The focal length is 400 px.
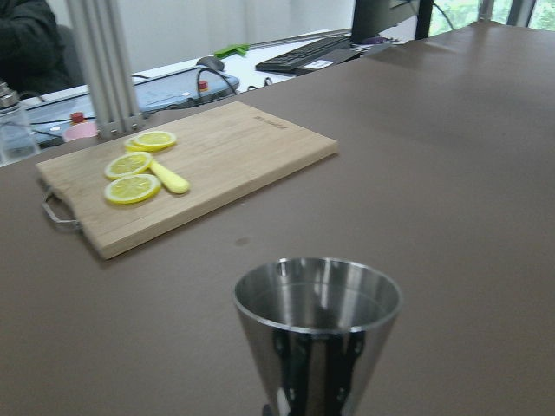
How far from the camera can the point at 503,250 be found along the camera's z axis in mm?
383

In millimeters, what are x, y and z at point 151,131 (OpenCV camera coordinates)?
(-190, -119, 605)

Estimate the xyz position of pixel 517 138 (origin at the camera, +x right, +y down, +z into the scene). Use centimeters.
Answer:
(34.5, -10.4, 58.1)

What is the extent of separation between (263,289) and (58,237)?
0.372 m

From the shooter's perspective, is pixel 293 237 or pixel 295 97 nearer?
pixel 293 237

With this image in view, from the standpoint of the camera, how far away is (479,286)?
345 mm

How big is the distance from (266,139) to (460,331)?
36.0 cm

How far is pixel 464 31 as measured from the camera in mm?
1184

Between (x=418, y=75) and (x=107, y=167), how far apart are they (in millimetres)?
652

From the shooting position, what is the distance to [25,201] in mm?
487

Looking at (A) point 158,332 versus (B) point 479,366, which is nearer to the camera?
(B) point 479,366

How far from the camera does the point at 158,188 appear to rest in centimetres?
46.0

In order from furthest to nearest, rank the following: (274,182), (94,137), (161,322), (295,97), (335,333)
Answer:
(295,97) → (94,137) → (274,182) → (161,322) → (335,333)

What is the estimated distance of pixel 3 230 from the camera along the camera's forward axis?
1.443ft

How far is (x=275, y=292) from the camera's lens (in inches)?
5.32

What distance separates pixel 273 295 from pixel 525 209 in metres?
0.407

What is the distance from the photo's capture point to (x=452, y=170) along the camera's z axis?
1.682 feet

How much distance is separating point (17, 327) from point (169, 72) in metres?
1.010

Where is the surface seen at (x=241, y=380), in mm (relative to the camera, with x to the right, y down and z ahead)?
(-25, 119, 281)

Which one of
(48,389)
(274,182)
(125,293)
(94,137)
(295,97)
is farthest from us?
(295,97)

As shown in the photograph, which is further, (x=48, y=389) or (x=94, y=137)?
(x=94, y=137)

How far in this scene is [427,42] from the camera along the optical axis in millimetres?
1079

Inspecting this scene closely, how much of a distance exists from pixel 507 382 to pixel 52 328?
0.343 m
